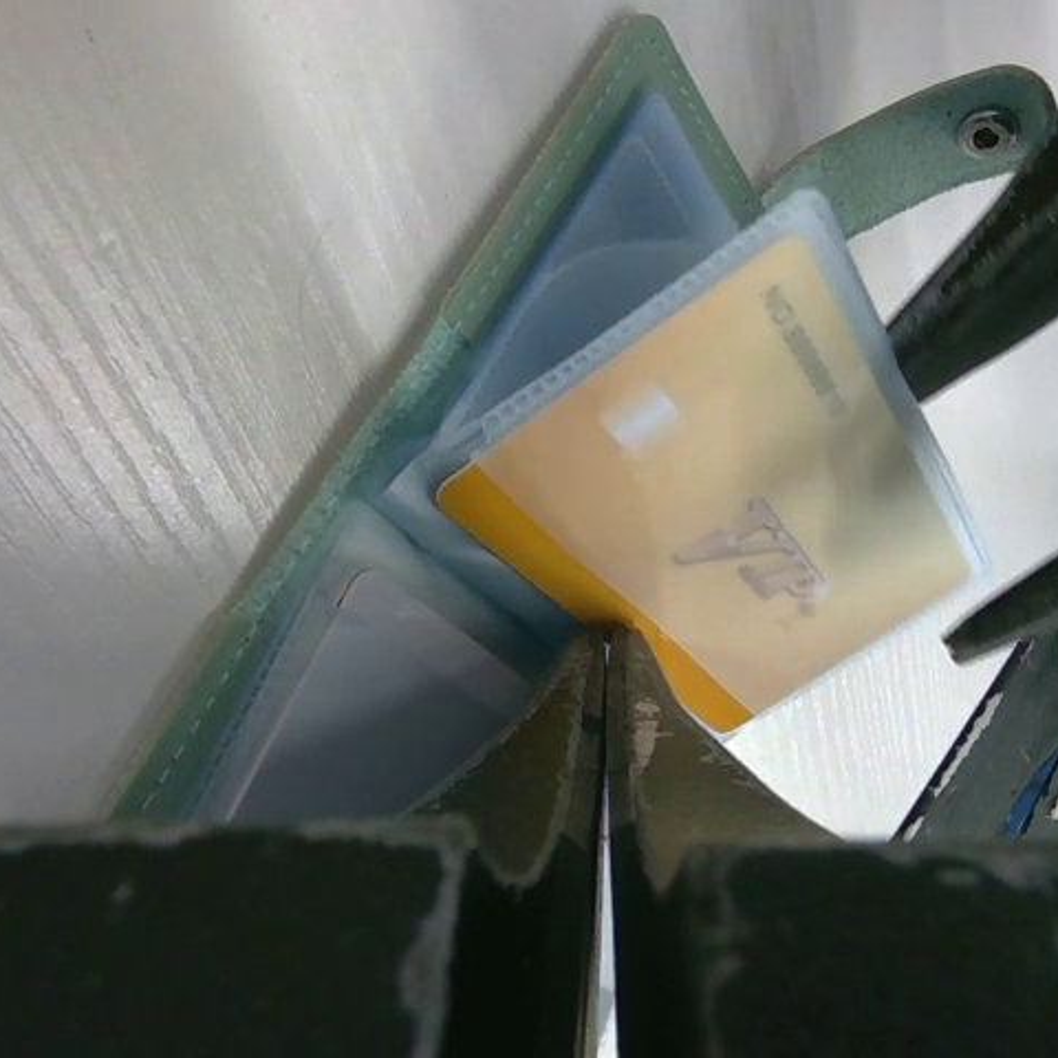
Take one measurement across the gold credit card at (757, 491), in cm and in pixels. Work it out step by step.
Real size: about 5.3 cm
Opposite edges: (584, 618), (885, 398)
Apparent size = sqrt((885 - 584)^2 + (618 - 398)^2) = 373 px
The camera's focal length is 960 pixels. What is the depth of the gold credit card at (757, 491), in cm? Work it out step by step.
Depth = focal length * real size / apparent size = 960 * 5.3 / 373 = 13.6 cm
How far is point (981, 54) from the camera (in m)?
0.222
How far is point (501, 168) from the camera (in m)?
0.127
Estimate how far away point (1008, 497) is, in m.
0.284
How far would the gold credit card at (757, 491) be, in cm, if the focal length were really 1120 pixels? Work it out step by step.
Depth = focal length * real size / apparent size = 1120 * 5.3 / 373 = 15.9 cm
